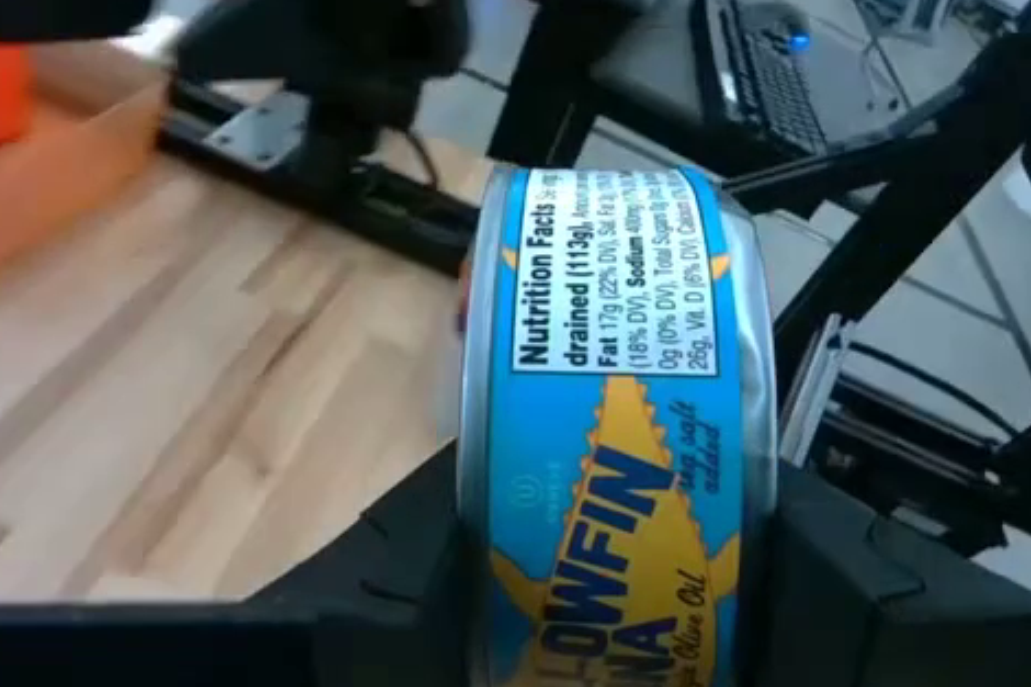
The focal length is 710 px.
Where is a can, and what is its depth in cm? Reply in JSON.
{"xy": [619, 387], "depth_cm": 7.7}
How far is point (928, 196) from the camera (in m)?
0.415
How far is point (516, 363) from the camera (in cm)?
7.9
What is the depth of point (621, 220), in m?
0.089
